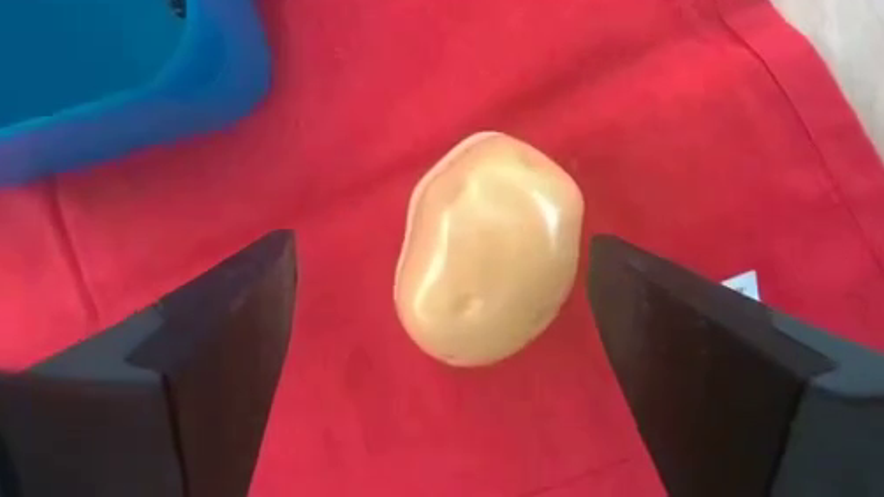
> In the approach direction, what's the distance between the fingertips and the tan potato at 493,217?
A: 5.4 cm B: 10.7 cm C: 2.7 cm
C
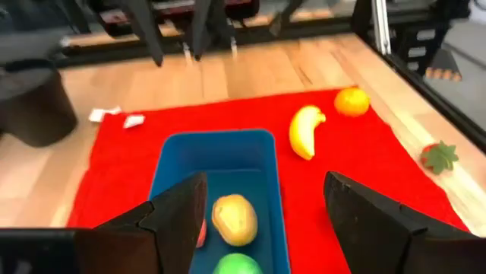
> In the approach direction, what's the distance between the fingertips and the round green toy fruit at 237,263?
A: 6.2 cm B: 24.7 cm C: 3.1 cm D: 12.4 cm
A
